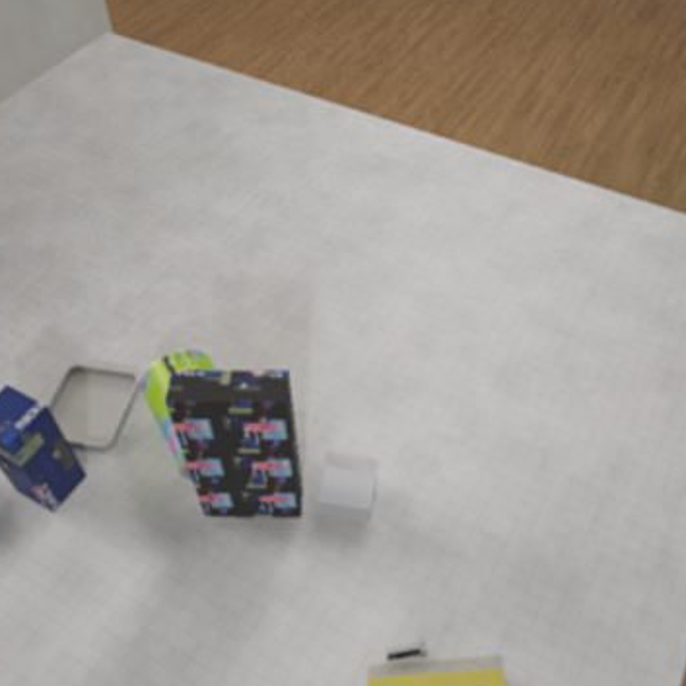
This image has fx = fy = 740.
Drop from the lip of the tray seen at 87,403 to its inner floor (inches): 0.5in
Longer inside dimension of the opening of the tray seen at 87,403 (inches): 3.4in
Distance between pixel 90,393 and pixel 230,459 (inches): 9.6in
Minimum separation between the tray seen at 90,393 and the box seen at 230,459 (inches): 4.3in
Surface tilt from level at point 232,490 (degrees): 90 degrees
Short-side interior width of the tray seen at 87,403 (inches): 2.9in
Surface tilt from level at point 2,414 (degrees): 0 degrees
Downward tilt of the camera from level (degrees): 50 degrees
